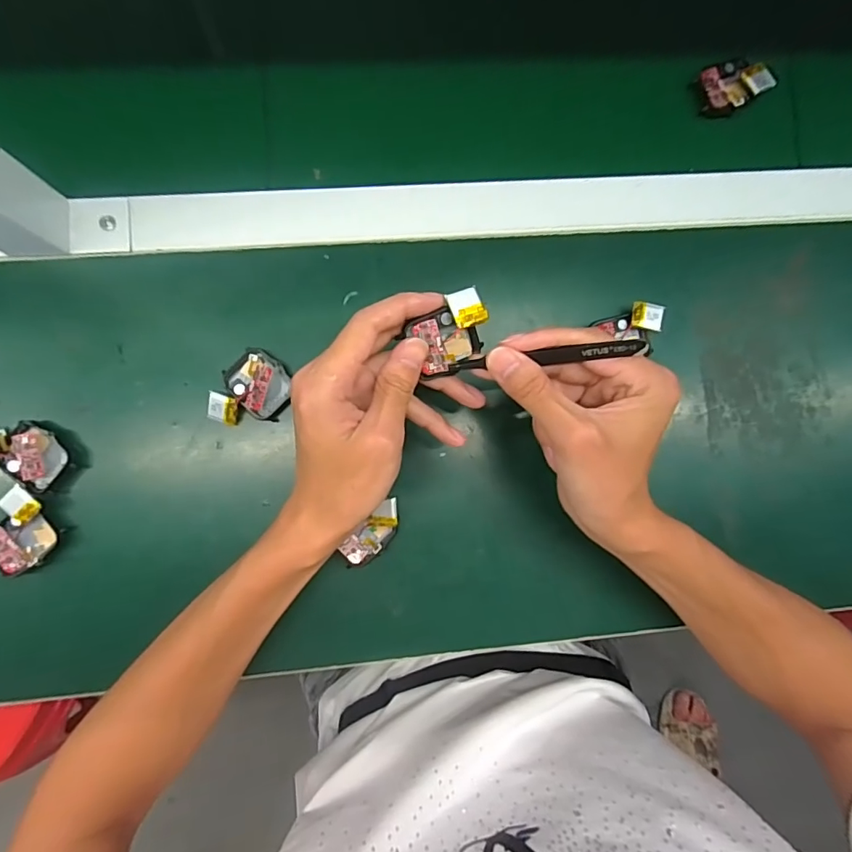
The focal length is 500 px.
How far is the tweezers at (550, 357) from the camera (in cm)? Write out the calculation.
Edges: (451, 367), (649, 345)
True size across the view ~ 11.1 cm
Size in the image = sqrt((649 - 451)**2 + (367 - 345)**2) = 199 px
Depth = focal length * true size / size in the image = 500 * 11.1 / 199 = 27.9 cm
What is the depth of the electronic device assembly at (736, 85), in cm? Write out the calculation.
Edges: (698, 94), (777, 79)
True size across the view ~ 6.1 cm
Size in the image = sqrt((777 - 698)**2 + (94 - 79)**2) = 80 px
Depth = focal length * true size / size in the image = 500 * 6.1 / 80 = 38.1 cm
